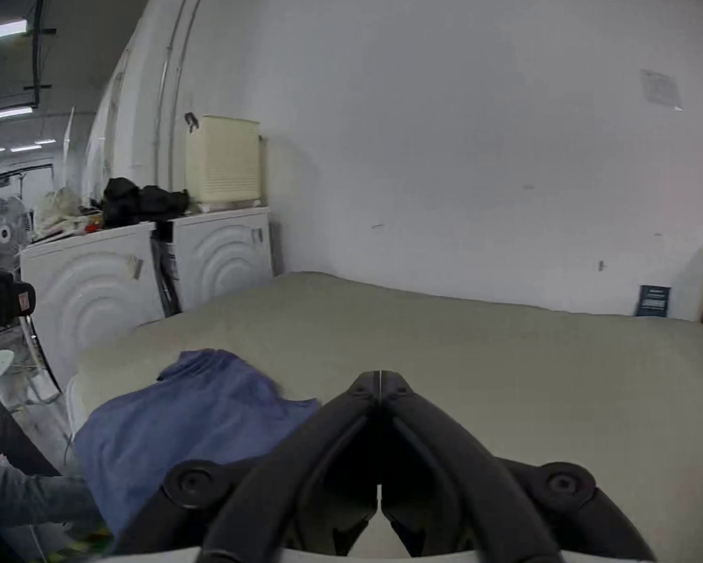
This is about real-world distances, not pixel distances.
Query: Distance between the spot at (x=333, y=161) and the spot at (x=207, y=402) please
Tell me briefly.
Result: Somewhere around 113.5 centimeters.
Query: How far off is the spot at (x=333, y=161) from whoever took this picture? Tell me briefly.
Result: Close to 121.8 centimeters.
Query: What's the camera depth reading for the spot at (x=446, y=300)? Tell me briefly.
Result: 98.5 centimeters from the camera.
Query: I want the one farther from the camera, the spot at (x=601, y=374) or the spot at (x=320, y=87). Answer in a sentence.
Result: The spot at (x=320, y=87) is further.
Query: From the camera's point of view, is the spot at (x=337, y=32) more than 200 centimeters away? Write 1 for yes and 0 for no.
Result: 0
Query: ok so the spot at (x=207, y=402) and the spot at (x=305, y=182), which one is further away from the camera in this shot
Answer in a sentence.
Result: The spot at (x=305, y=182) is the more distant one.
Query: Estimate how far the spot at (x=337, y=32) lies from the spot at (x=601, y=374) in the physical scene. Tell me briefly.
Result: roughly 177.9 centimeters
